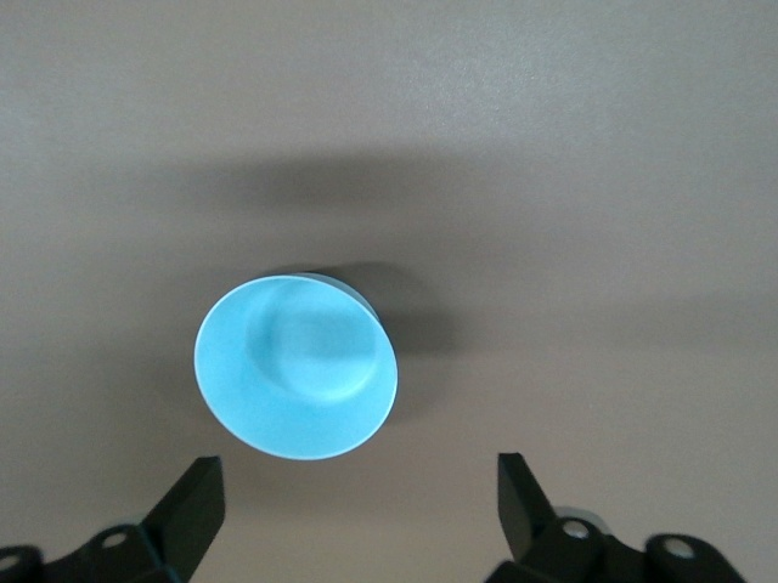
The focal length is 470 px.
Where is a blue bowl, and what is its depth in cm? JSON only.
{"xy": [296, 363], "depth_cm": 32.0}
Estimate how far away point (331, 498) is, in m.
0.356
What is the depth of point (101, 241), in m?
0.302
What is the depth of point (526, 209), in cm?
27.6
